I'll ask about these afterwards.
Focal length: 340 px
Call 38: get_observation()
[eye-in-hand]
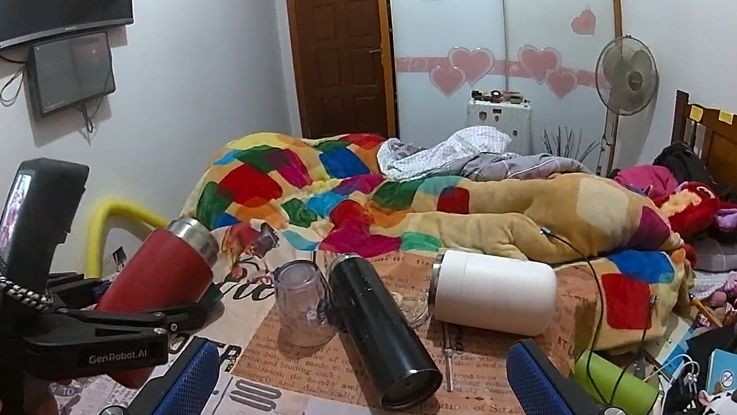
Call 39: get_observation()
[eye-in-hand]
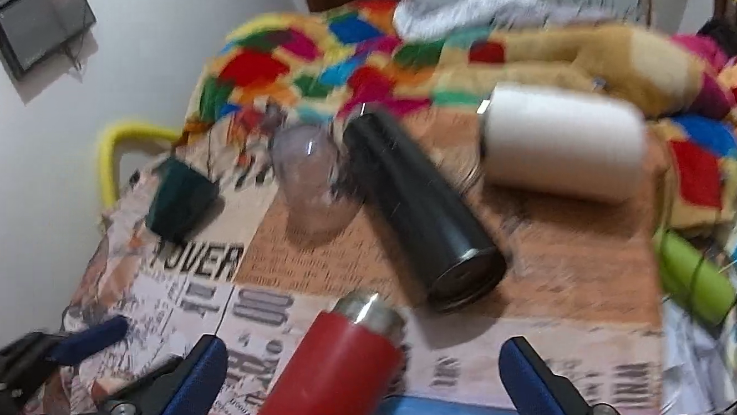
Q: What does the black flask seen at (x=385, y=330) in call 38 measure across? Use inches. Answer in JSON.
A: {"value_in": 2.3}
